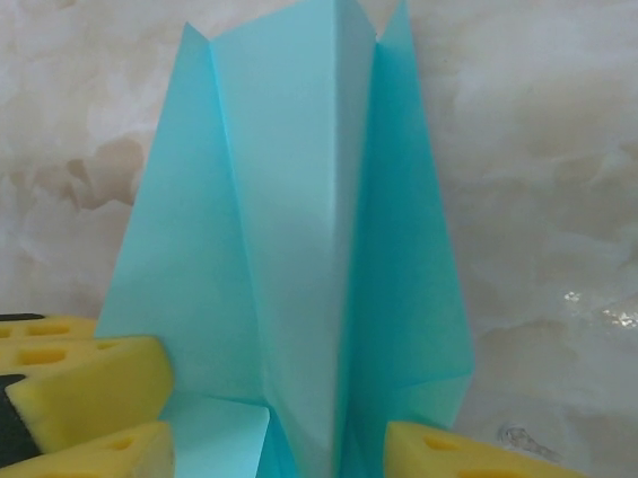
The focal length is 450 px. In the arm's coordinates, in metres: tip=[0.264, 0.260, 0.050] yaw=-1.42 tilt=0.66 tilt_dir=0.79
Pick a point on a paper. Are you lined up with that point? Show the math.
Paper: at (285, 259)
Where the gripper would land if lowered straight down: (297, 430)
Error right in the image: about -0.002 m
Error up in the image: about 0.040 m
Image right, in the arm's axes = (cos(yaw), sin(yaw)) = (cos(-1.42), sin(-1.42)) = (0.150, -0.989)
Image up, in the arm's axes = (-sin(yaw), cos(yaw)) = (0.989, 0.150)
Move = error right * image right + error up * image up = -0.002 * (0.150, -0.989) + 0.040 * (0.989, 0.150) = (0.039, 0.008) m
Goal = tip + move = (0.264, 0.260) + (0.039, 0.008) = (0.303, 0.268) m
Distance to move = sqrt(0.039^2 + 0.008^2) = 0.040 m
Lined up (within 0.02 m)? 0.040 >= 0.02, so no
